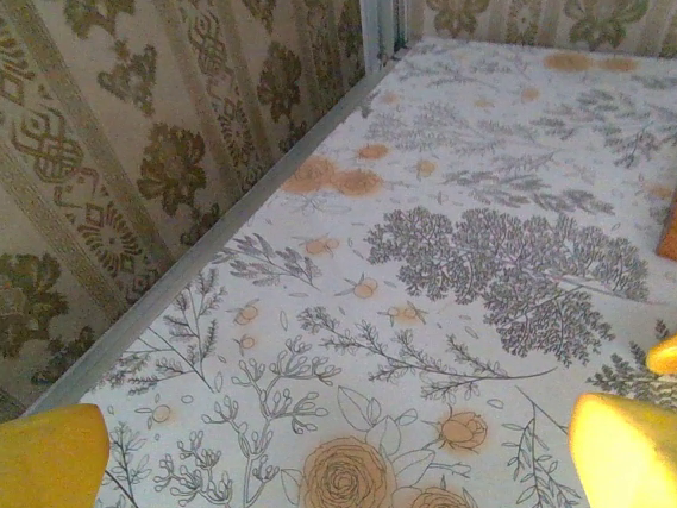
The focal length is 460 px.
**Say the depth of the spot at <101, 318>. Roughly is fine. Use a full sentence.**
From where the picture was taken, the spot at <101, 318> is about 324 millimeters away.

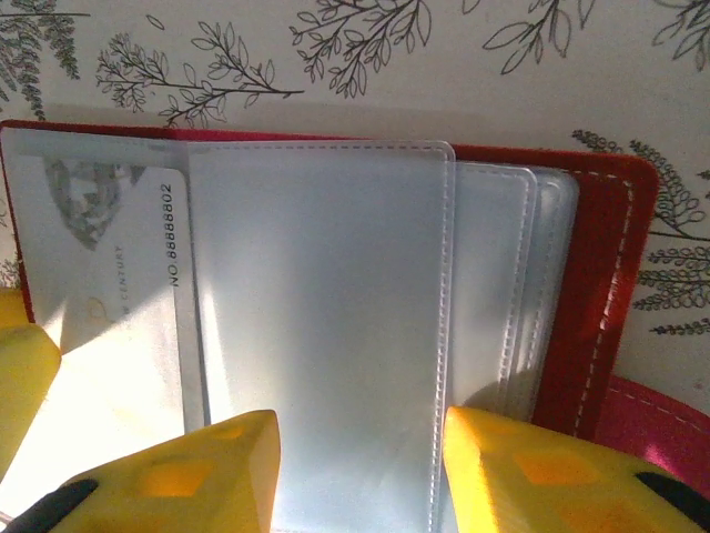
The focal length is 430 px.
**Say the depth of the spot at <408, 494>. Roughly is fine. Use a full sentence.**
From where the picture was taken, the spot at <408, 494> is about 101 millimeters away.

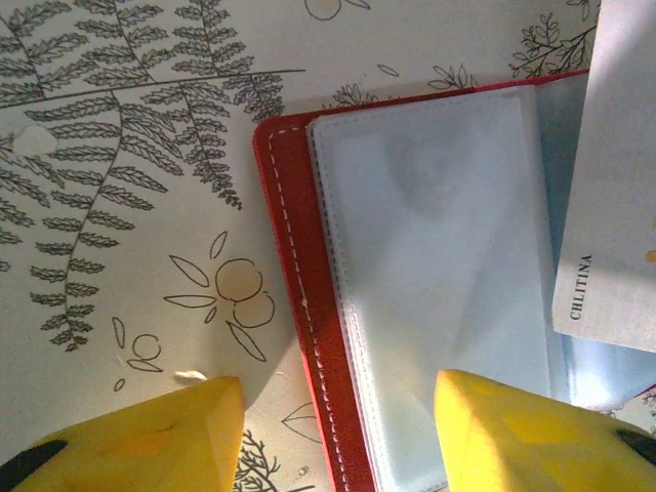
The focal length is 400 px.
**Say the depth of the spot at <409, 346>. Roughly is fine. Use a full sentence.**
From where the picture was taken, the spot at <409, 346> is about 96 millimeters away.

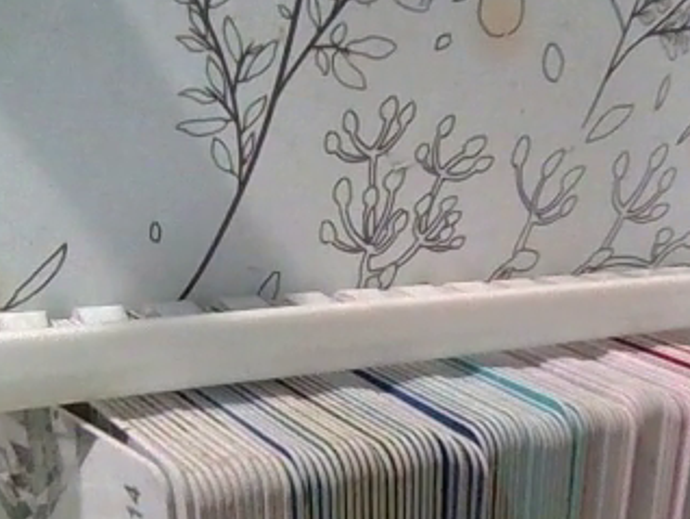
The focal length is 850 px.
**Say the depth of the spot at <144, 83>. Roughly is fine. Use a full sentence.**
From where the picture was taken, the spot at <144, 83> is about 120 millimeters away.

